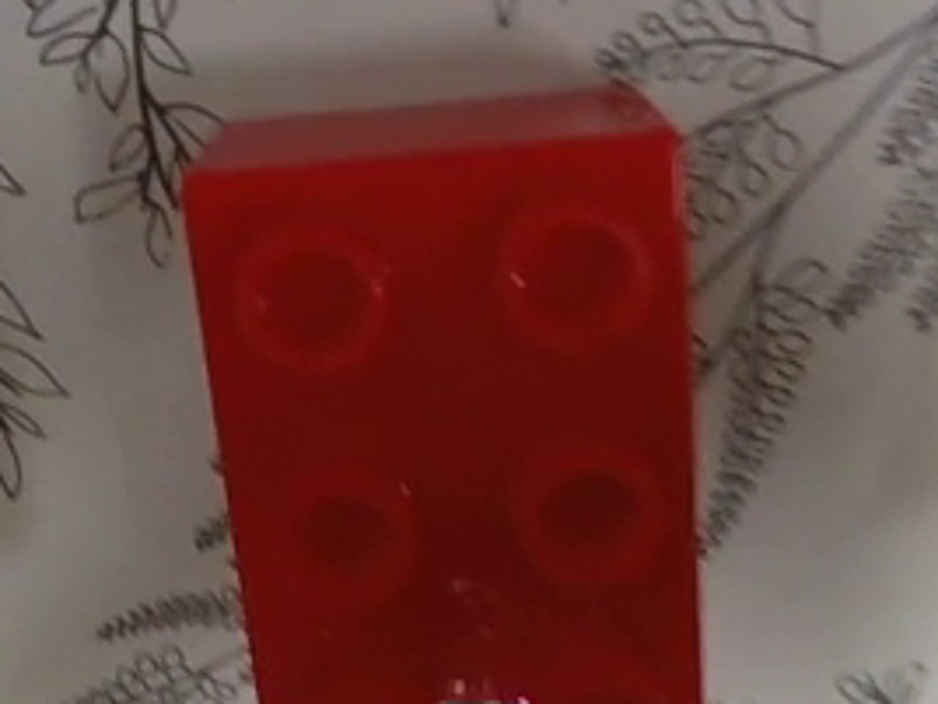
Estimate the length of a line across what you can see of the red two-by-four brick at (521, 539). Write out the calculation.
Real size ~ 3.1 cm
Endpoints: (237, 566), (694, 524)
Apparent size = sqrt((694 - 237)**2 + (566 - 524)**2) = 459 px
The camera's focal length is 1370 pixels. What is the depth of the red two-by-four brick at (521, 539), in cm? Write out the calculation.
Distance = focal length * real size / apparent size = 1370 * 3.1 / 459 = 9.3 cm
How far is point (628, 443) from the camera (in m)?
0.088
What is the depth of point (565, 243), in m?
0.085
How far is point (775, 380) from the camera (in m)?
0.109
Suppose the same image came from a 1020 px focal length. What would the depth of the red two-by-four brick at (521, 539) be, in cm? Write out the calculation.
Distance = focal length * real size / apparent size = 1020 * 3.1 / 459 = 6.9 cm
